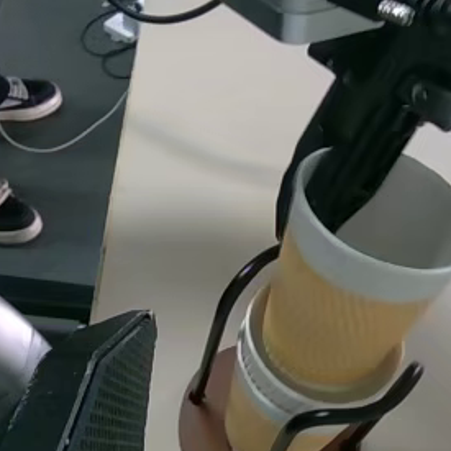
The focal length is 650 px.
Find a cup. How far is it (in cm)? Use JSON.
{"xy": [353, 291], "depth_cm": 21.6}
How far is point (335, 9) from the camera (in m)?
0.17
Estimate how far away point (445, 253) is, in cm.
23.6
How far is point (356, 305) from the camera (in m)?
0.22
